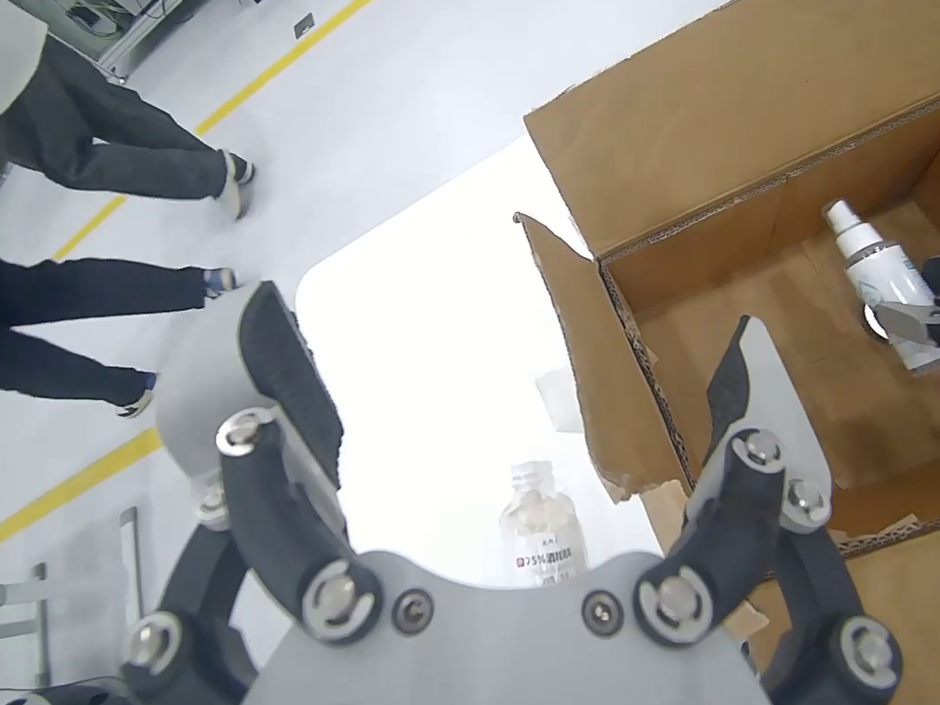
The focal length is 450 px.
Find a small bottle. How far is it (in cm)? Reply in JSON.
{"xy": [542, 531], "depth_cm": 45.4}
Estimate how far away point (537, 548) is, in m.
0.451
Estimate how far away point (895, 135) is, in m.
0.307
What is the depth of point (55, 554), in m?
1.665
